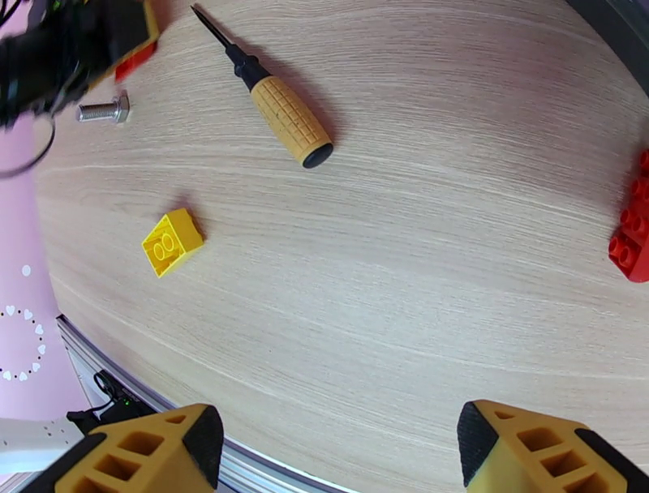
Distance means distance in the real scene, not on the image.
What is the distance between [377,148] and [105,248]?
311 millimetres

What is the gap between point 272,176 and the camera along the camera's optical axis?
197 millimetres

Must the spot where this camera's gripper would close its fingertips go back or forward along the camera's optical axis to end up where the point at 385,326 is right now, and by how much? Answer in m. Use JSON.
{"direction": "forward", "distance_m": 0.108}

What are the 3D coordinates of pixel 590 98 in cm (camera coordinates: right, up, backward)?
(12.3, 7.6, -11.3)

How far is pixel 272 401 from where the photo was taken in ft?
0.864

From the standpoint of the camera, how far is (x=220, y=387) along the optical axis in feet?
0.951

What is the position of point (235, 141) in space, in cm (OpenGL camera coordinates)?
(-6.3, 7.1, -19.9)

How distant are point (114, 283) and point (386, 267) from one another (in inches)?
12.10

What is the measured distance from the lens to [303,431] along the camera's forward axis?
262 mm

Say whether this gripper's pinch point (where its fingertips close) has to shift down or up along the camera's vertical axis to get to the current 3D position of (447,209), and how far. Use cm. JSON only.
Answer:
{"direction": "up", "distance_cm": 7.2}

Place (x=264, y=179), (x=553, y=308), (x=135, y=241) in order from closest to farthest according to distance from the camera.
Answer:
(x=553, y=308), (x=264, y=179), (x=135, y=241)

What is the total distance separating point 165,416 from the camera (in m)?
0.076

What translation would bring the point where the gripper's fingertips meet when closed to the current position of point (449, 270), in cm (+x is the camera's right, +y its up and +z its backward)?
(5.7, 4.1, -8.2)

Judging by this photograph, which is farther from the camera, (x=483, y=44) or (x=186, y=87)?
(x=186, y=87)

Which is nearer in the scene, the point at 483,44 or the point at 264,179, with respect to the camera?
the point at 483,44

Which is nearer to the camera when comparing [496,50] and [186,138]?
[496,50]

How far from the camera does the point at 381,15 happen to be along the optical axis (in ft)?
0.463

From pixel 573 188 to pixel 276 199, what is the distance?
0.543 ft

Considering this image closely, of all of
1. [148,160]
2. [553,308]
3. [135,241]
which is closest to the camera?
[553,308]

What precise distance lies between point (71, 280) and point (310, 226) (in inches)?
17.09

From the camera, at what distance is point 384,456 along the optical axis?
236mm

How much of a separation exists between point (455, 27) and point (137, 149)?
0.829ft

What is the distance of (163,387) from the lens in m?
0.348

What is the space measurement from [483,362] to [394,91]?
0.157 m

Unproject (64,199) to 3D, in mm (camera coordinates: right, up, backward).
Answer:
(-361, 75, -334)

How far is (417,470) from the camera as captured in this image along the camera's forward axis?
0.748 ft

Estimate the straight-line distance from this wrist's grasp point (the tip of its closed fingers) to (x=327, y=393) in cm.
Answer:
15.4
